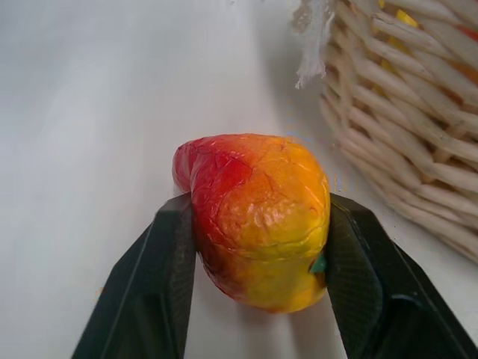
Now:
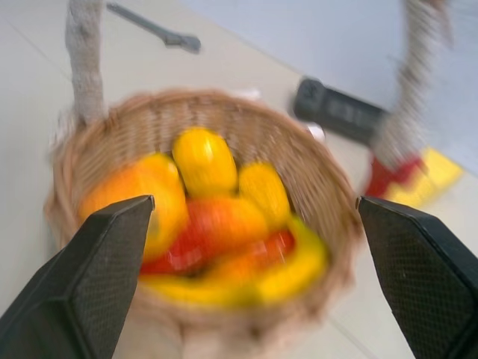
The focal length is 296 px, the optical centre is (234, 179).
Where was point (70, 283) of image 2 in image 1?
on the gripper
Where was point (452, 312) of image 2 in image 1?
on the gripper
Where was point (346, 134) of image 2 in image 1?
out of view
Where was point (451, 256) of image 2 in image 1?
on the gripper
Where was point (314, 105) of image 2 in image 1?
out of view
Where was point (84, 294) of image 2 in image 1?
on the gripper
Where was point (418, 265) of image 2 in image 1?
on the gripper
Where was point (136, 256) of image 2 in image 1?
on the gripper
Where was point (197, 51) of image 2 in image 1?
out of view
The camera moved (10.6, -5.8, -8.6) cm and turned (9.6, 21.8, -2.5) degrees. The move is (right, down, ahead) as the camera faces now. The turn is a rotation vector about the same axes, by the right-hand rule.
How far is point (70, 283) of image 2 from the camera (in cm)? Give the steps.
Same point in image 1: it moves with the camera, so can't triangulate
Estimated depth ≈ 5.5 cm
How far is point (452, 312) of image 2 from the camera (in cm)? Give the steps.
Same point in image 1: it moves with the camera, so can't triangulate
Estimated depth ≈ 5.9 cm
